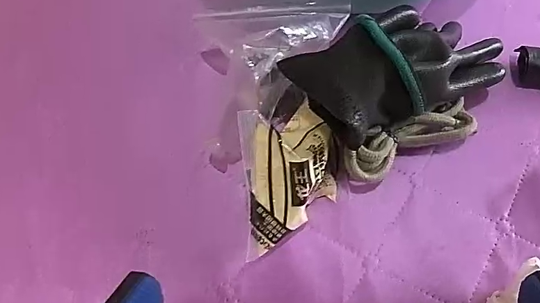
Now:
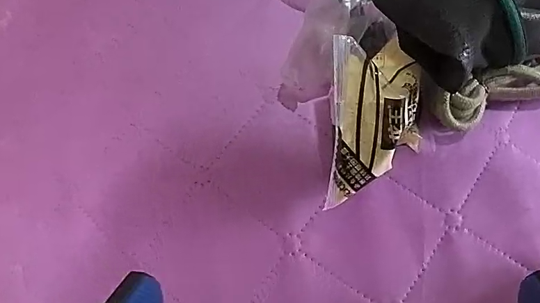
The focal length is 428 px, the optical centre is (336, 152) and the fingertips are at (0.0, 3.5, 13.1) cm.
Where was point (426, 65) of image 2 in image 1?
[333, 125]
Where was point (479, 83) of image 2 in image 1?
[387, 134]
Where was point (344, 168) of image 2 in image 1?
[261, 225]
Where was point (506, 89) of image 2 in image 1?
[416, 136]
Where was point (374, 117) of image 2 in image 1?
[283, 178]
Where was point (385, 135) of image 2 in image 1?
[294, 194]
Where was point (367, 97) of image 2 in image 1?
[274, 162]
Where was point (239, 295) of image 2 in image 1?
out of view
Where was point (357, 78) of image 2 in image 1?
[264, 146]
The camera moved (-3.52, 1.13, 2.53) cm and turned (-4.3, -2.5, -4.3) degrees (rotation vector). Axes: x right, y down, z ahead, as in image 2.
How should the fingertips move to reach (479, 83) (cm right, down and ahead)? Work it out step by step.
In image 1: (387, 134)
Lens distortion: too large to triangulate
Depth ≈ 21.9 cm
Right of the camera ≈ 7.7 cm
Down from the camera ≈ -3.7 cm
From the fingertips = (right, down, depth) − fingertips = (7.7, -3.7, 21.9) − (0.0, 3.5, 13.1) = (7.7, -7.2, 8.8) cm
Is that point where the fingertips would close? no
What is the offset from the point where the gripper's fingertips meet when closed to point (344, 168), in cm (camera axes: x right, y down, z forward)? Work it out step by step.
In image 1: (261, 225)
Lens distortion: small
Corrected for the turn = (261, 225) rotated by (4.3, 2.5, 4.3) degrees = (277, 187)
Shift in x = 277 − 344 = -67 px
Pixels from centre = 277 − 336 = -59 px
Depth = (focal length × move right − pixels from centre × move ahead) ÷ shift = (428 × (-3.52) − (-59) × 2.53) ÷ (-67) = (-1506.56 − (-149.27)) ÷ (-67) = -1357.29 ÷ (-67) = 20.3 cm
Right of the camera = (x − centre x) × depth ÷ focal length = (344 − 336) × 20.3 ÷ 428 = 0.4 cm
Down from the camera = (y − centre y) × depth ÷ focal length = (168 − 152) × 20.3 ÷ 428 = 0.8 cm
From the fingertips = (right, down, depth) − fingertips = (0.4, 0.8, 20.3) − (0.0, 3.5, 13.1) = (0.4, -2.7, 7.2) cm
Is that point where the fingertips would close? no
